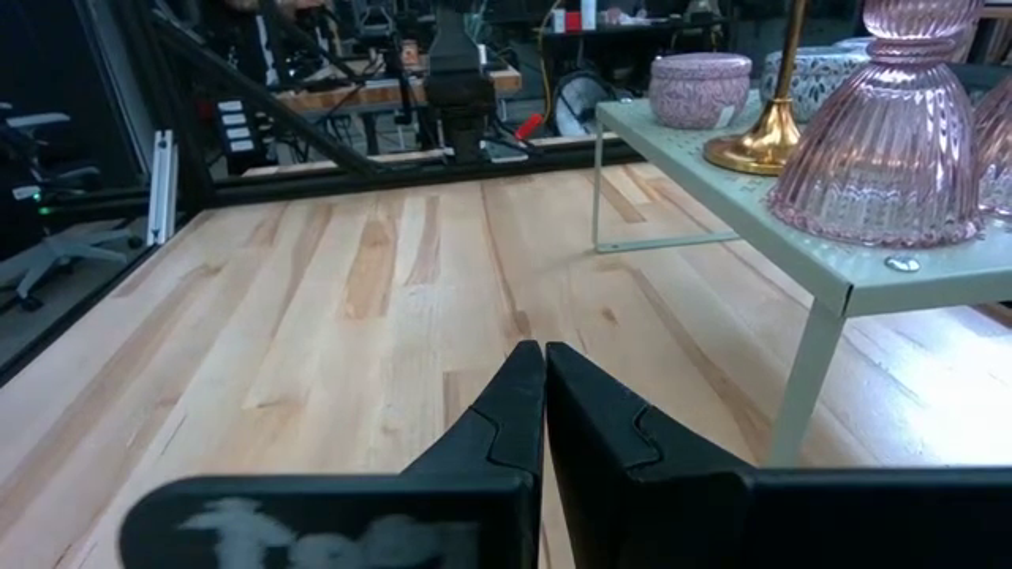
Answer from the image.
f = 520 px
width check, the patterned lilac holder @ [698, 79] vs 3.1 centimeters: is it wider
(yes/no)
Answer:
Yes.
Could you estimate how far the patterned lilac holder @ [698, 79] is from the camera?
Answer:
Approximately 0.313 meters.
